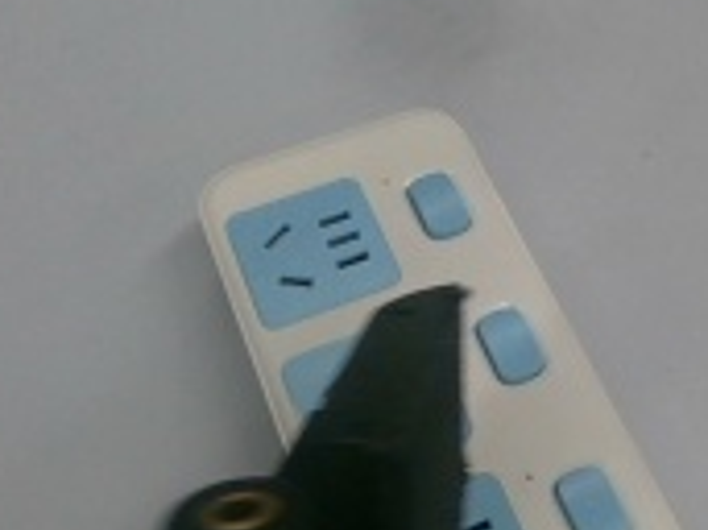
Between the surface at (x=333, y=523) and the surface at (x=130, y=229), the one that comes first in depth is the surface at (x=333, y=523).
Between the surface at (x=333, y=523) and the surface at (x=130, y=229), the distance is 0.202 m.
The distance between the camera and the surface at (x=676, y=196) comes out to 0.254 m.
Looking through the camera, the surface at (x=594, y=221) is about 0.253 m away.
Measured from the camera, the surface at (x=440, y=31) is 0.292 m away.
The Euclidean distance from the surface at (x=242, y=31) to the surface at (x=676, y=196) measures 0.145 m.
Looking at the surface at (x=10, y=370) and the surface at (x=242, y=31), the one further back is the surface at (x=242, y=31).
